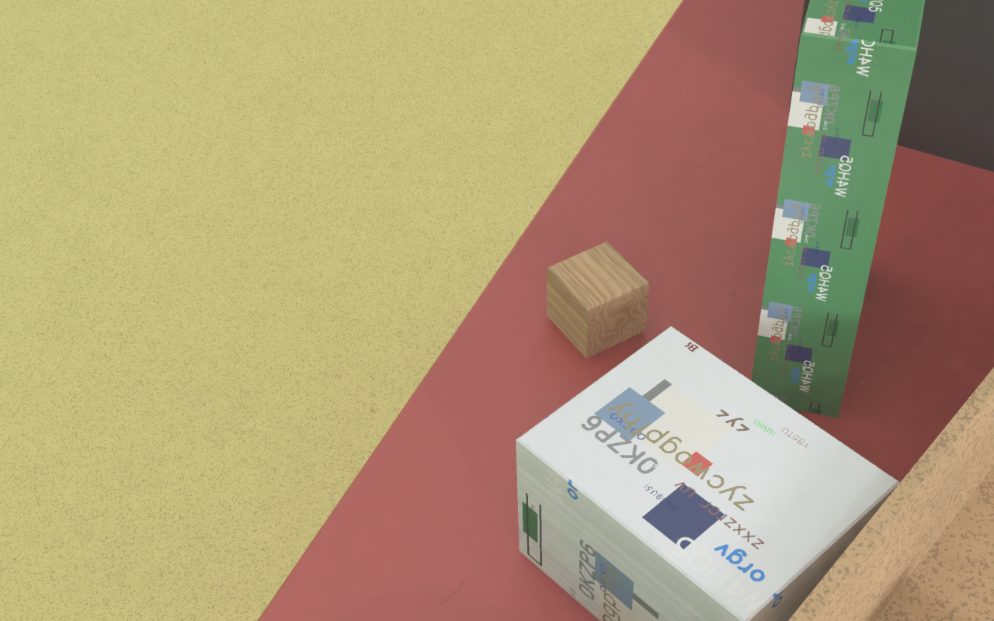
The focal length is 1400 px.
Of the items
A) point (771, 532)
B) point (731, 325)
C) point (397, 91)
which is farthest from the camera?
point (397, 91)

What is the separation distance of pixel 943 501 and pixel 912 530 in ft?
0.10

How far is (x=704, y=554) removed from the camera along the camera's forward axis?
448 millimetres

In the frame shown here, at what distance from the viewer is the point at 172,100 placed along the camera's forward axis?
1.80 m

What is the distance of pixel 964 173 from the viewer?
68.2 centimetres

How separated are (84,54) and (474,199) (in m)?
0.62

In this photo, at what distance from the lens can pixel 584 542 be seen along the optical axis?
485 mm

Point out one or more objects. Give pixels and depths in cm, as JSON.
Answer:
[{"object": "block", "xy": [596, 299], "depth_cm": 58.3}]

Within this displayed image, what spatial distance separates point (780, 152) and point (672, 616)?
307 mm

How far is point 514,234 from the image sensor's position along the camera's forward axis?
1.60 m

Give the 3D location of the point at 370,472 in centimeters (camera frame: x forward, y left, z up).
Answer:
(56.1, 5.0, -6.5)

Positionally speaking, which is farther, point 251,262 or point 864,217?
point 251,262

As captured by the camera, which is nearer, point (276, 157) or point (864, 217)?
point (864, 217)

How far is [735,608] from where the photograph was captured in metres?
0.43

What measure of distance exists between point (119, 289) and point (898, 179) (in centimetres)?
106.6

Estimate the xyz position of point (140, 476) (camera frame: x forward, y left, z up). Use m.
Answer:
(1.363, 0.346, -0.161)

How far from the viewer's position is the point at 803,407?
0.57 meters

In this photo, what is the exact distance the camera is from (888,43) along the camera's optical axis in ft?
1.48
